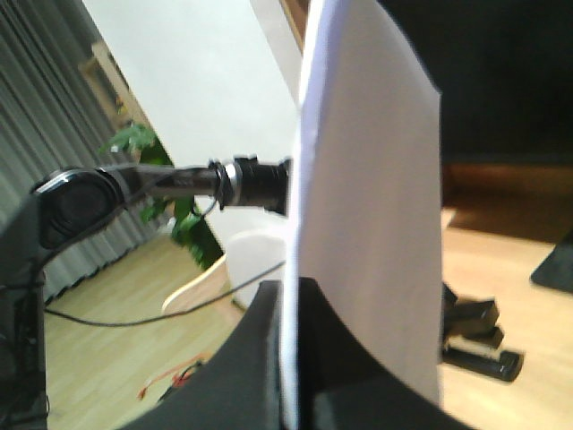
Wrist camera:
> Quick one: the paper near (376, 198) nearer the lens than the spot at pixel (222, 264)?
yes
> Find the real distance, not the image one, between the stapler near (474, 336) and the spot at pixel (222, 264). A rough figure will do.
0.72 meters
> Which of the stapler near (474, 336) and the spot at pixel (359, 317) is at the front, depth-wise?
the spot at pixel (359, 317)
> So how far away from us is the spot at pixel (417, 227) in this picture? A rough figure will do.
0.19 meters
